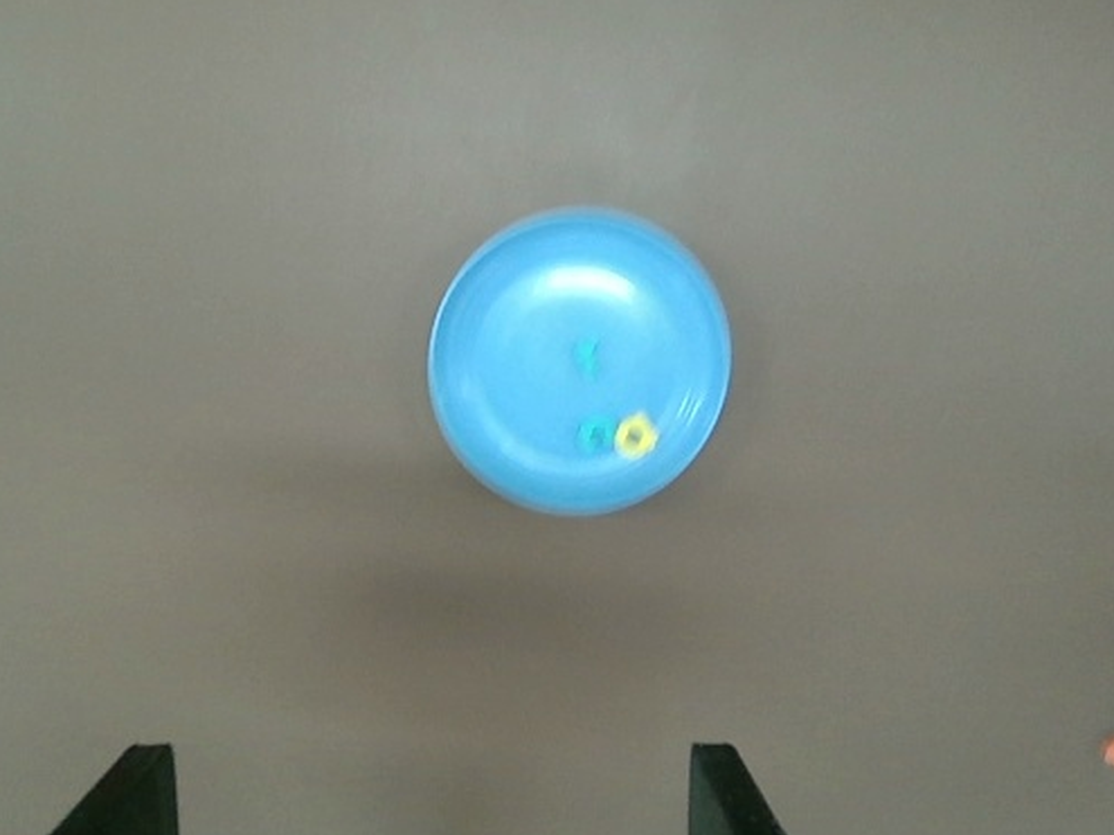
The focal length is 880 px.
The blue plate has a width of 19.6 cm.
